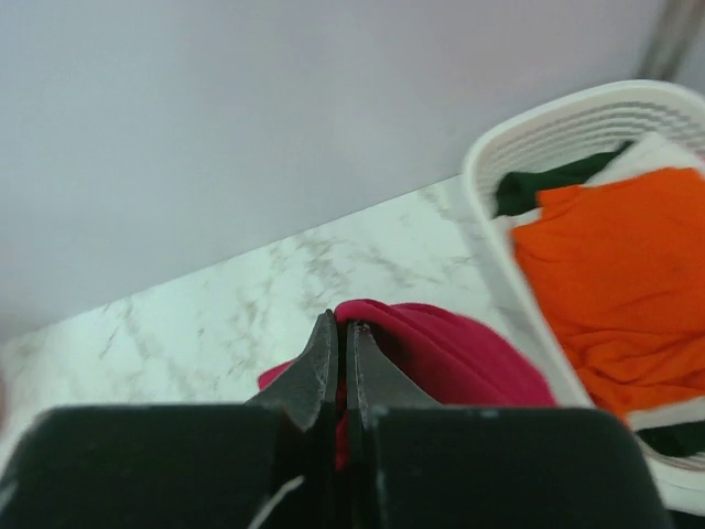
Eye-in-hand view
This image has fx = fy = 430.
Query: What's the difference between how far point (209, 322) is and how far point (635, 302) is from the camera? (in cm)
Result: 16.7 centimeters.
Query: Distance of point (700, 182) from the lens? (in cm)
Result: 39.7 centimeters.
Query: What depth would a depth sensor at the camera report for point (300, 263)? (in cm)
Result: 53.8 centimeters.
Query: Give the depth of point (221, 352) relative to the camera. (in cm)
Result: 51.1 centimeters.
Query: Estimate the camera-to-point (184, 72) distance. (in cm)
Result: 34.1 centimeters.
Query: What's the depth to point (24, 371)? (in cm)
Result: 57.0 centimeters.
